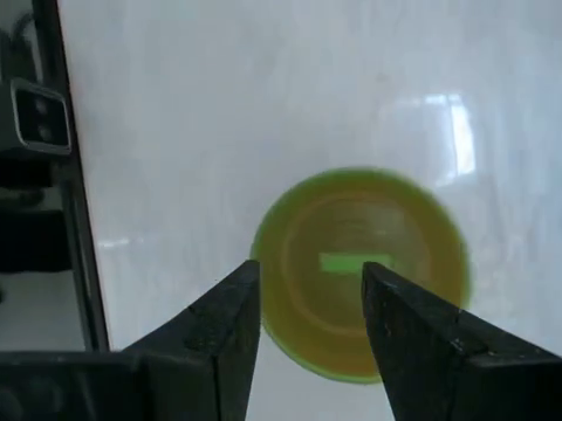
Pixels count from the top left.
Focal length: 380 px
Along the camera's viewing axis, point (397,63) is 255 mm out.
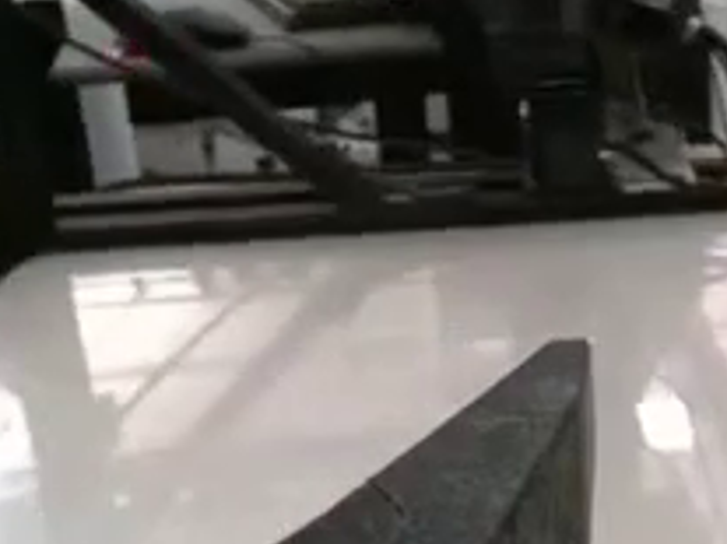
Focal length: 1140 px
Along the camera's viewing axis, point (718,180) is 795 mm out.
